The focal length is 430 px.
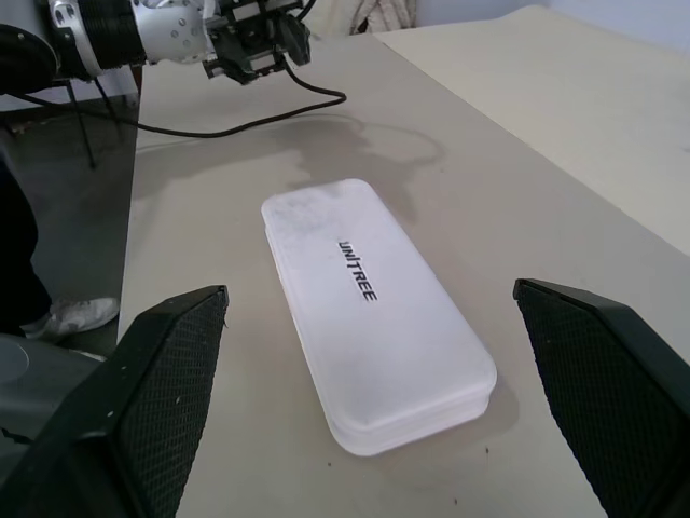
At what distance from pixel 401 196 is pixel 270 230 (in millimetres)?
129

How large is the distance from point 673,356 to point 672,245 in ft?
1.071

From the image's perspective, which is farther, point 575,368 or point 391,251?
point 391,251

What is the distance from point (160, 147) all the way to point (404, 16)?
1048 millimetres

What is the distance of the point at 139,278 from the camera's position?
0.305 metres

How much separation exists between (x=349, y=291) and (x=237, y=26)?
21.3 cm

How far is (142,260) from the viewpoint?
31.9 centimetres

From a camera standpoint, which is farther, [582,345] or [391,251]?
[391,251]

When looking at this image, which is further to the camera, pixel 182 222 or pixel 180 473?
pixel 182 222

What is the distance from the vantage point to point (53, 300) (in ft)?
3.795

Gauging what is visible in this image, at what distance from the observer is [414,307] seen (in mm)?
246

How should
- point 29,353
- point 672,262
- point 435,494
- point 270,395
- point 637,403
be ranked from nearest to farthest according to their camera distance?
point 637,403
point 435,494
point 270,395
point 672,262
point 29,353

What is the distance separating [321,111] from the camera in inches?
19.46

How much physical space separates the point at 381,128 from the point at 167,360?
0.433 metres

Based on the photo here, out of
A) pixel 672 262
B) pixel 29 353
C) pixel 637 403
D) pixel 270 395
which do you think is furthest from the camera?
pixel 29 353

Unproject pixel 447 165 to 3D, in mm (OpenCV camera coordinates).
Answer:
(104, -90, 411)

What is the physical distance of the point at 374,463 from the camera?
0.206 metres

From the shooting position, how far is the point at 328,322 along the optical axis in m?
0.239

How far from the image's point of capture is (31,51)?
30.3 cm

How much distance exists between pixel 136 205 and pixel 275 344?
204 mm

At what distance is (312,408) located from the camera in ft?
0.751

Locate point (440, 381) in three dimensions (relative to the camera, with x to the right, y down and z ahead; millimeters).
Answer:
(49, 61, 209)

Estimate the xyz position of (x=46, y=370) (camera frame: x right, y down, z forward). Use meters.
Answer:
(-0.307, 0.117, 0.438)
